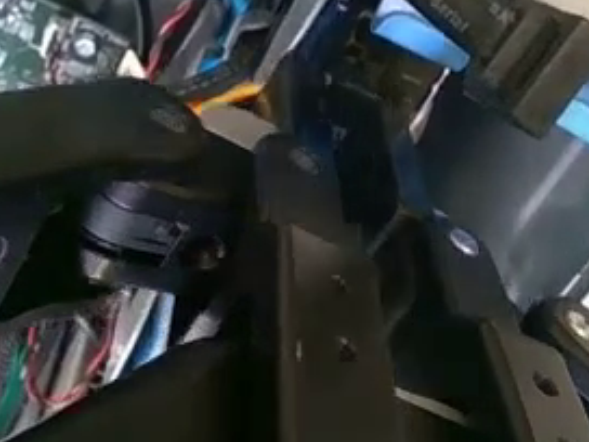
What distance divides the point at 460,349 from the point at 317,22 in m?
0.06

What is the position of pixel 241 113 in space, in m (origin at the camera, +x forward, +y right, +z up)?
(0.126, -0.008, 0.016)

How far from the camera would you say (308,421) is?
7.3 centimetres

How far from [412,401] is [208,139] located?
45 mm

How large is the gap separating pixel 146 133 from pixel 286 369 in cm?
3.9

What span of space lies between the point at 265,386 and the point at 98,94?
46 mm

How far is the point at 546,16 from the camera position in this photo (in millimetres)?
96

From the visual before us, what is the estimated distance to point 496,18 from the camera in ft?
0.31

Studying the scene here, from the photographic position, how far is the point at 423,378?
10.6 centimetres

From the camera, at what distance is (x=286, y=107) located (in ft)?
0.44

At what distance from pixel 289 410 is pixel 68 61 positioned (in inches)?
9.15

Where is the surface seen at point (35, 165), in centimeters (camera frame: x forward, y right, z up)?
(8.9, -2.7, 0.6)

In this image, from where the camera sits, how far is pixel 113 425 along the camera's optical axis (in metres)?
0.07

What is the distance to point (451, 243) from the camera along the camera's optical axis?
119 mm

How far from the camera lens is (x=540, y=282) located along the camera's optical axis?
17.7 cm

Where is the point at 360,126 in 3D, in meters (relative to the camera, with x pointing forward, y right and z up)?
(0.143, 0.011, 0.016)

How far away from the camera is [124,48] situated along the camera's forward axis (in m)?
0.28

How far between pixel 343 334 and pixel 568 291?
0.301 ft
